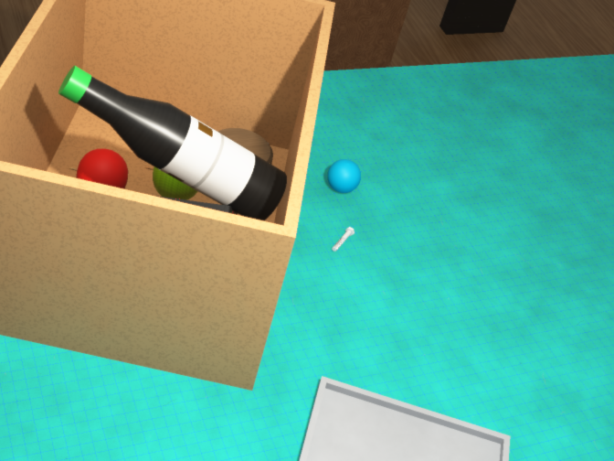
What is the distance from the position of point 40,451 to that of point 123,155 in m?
0.42

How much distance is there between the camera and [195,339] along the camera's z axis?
0.87 metres

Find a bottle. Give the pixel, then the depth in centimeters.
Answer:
[183, 146], 84.8 centimeters

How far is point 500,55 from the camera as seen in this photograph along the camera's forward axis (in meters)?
2.73

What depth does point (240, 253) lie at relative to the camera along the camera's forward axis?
78.4 centimetres

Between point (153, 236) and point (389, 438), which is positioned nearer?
point (153, 236)

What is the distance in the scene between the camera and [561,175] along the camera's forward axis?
128.4cm

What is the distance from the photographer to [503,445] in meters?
0.92

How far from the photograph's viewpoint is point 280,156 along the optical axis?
3.873 feet

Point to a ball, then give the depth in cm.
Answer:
[344, 176], 112.9 cm

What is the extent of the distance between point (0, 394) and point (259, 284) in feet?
0.89

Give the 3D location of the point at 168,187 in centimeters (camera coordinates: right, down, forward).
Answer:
(-15.9, -4.9, 104.2)

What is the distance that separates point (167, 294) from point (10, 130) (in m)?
0.23

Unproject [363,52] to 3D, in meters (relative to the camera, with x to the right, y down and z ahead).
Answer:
(0.136, -0.430, 2.205)

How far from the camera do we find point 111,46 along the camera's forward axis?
1.11m

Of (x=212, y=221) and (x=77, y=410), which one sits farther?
(x=77, y=410)

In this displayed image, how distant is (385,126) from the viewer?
4.200ft

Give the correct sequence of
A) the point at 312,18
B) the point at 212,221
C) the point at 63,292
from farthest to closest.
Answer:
the point at 312,18, the point at 63,292, the point at 212,221

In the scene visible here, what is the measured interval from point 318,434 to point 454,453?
13.8 cm
